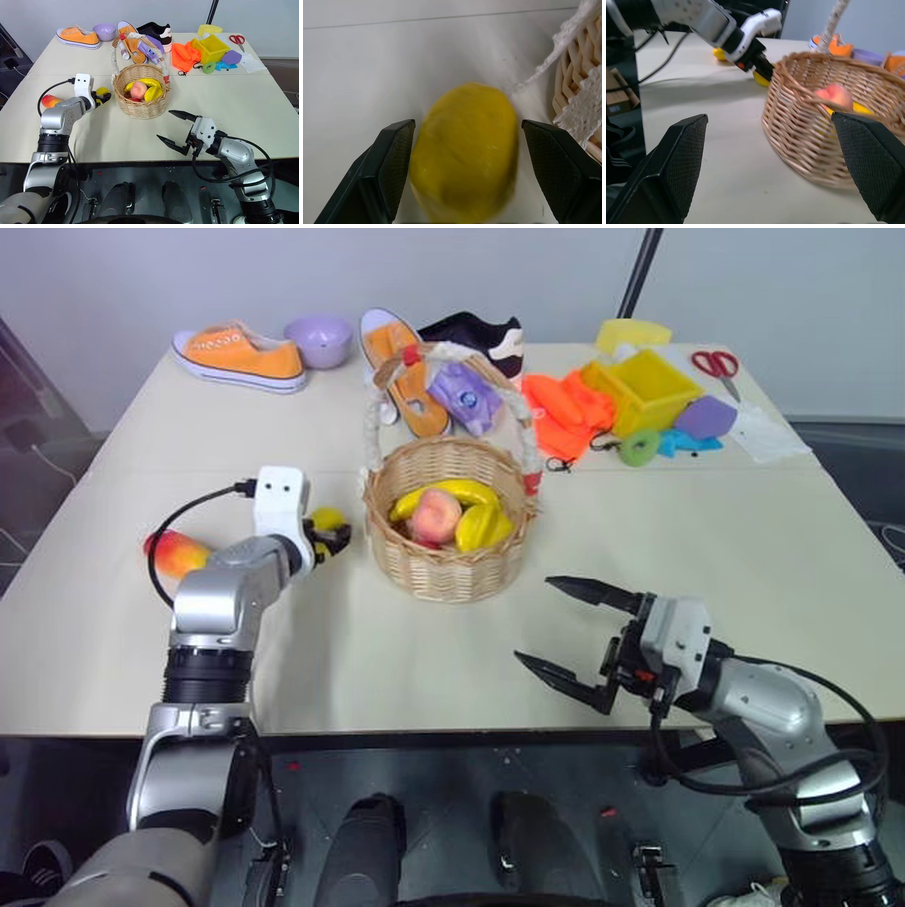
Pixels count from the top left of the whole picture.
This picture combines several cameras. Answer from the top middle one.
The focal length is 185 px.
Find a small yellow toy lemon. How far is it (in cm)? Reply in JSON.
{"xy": [467, 149], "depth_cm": 7.2}
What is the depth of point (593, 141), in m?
0.095
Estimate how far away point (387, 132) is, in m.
0.075
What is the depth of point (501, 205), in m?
0.079
